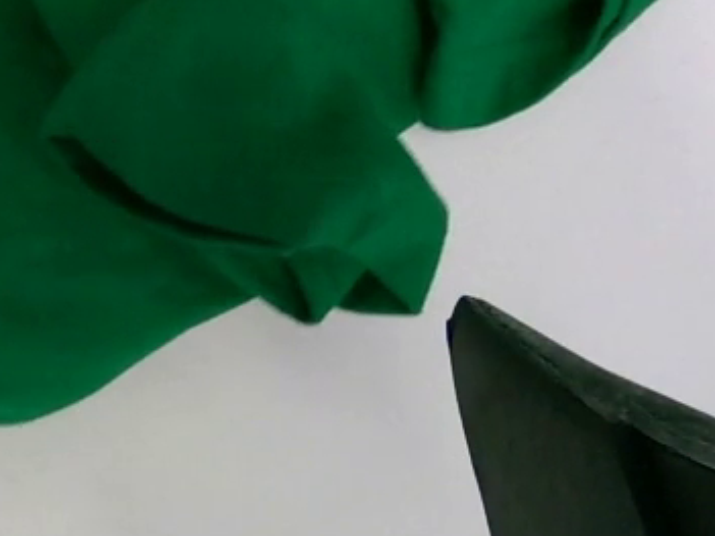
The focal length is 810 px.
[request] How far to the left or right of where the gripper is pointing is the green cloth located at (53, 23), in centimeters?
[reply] 3 centimeters to the left or so.
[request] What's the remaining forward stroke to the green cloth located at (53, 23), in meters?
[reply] The green cloth located at (53, 23): 0.04 meters.
